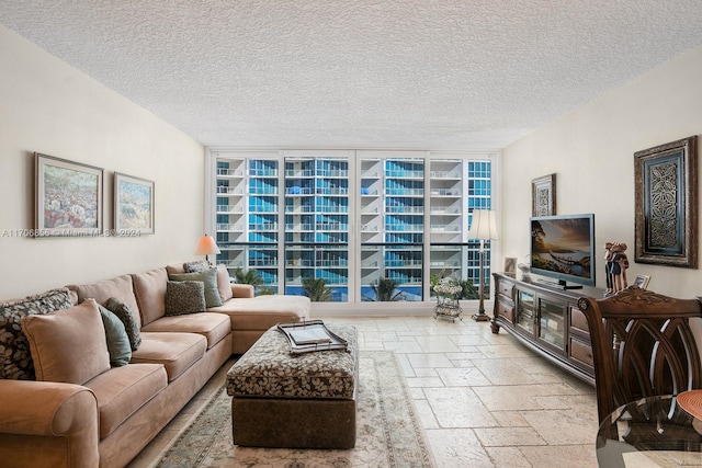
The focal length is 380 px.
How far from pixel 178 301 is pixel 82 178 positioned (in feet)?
4.53

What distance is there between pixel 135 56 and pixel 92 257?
1.66 meters

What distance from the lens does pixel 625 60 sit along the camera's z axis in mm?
2764

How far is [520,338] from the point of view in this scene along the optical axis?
4.01 meters

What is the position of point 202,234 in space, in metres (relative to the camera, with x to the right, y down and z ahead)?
(-2.22, 0.00, 5.60)

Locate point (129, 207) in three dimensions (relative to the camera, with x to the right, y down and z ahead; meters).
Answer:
(-2.16, -0.26, 3.67)

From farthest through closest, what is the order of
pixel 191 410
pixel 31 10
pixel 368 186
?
1. pixel 368 186
2. pixel 191 410
3. pixel 31 10

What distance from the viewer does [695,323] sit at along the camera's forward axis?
2592mm

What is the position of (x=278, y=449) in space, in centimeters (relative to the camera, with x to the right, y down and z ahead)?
(-43, 127, 220)

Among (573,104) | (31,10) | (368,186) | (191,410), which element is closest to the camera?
(31,10)

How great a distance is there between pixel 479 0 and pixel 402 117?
7.01ft

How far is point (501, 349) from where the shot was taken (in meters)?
4.10

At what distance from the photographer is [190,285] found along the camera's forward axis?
3797 millimetres

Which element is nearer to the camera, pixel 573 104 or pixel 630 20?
pixel 630 20

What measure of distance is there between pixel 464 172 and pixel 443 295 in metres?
1.94

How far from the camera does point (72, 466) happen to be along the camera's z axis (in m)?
1.62

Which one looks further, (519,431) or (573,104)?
(573,104)

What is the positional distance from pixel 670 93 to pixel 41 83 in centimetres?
452

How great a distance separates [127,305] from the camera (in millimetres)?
3039

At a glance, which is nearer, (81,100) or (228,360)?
(81,100)

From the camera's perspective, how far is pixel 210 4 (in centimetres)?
210

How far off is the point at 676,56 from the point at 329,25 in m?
2.50

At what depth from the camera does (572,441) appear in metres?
2.29
